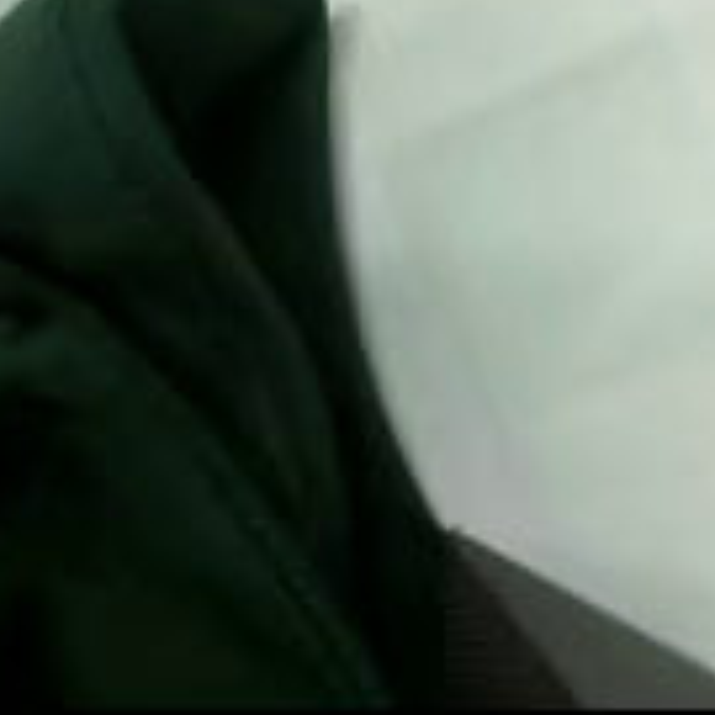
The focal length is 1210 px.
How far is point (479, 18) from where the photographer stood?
159 millimetres

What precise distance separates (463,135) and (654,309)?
3.3cm

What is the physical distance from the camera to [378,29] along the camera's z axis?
16.5cm

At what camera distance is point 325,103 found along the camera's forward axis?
171mm

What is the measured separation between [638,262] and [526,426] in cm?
2.5

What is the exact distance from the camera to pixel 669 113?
0.496 feet

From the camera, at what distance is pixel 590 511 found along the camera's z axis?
161 millimetres

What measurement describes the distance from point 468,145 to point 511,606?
62 millimetres

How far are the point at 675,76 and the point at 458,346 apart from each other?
43mm

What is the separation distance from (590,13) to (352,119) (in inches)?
1.37

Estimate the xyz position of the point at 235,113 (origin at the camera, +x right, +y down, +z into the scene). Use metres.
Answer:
(-0.017, -0.035, 0.172)

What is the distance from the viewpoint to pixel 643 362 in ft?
0.511

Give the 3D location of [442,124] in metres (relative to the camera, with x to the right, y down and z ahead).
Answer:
(0.011, -0.031, 0.163)

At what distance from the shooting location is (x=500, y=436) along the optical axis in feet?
0.538

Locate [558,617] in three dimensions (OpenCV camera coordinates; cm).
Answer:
(2.6, 3.3, 16.2)

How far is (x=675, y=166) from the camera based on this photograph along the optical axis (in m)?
0.152

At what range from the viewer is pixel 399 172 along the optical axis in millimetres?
165
